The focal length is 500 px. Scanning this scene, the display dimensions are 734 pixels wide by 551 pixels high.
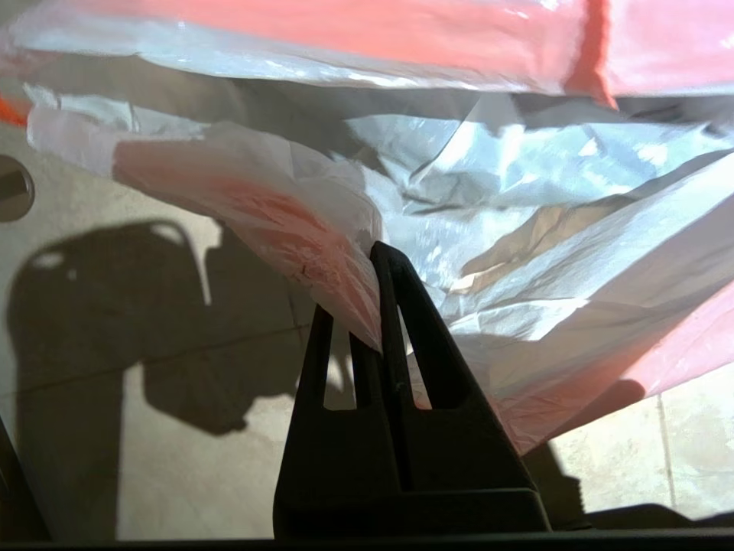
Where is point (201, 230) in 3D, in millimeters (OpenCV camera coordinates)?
(-151, -41, 438)

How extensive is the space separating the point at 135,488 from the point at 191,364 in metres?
0.149

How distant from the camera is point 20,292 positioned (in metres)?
0.438

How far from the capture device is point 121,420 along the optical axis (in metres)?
0.463

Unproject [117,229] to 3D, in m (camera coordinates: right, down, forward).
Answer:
(-0.229, -0.043, 0.433)

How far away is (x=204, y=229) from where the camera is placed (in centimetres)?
43.8

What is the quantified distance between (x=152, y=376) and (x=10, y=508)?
0.193 meters

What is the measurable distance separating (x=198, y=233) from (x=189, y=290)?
5.4 cm

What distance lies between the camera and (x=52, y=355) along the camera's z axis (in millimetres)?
449

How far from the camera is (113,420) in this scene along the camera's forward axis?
0.463m

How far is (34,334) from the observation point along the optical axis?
44.5cm

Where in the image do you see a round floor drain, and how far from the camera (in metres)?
(1, 187), 0.421 metres

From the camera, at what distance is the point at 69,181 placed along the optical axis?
16.71 inches

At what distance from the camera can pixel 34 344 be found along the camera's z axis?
447mm

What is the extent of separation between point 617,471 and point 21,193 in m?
0.630
